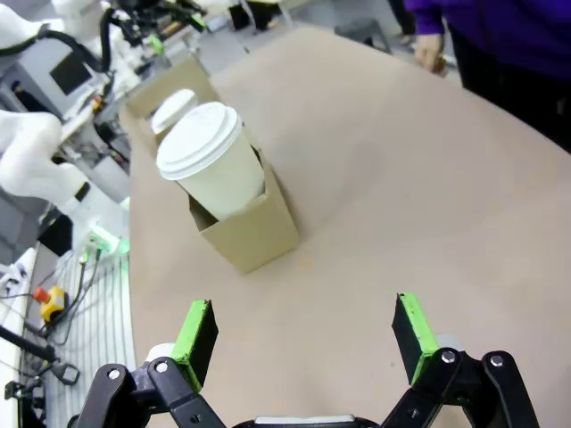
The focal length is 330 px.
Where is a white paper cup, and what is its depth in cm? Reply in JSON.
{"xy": [207, 155], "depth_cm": 26.1}
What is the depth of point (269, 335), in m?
0.321
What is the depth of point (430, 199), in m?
0.337
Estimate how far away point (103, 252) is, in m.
0.762
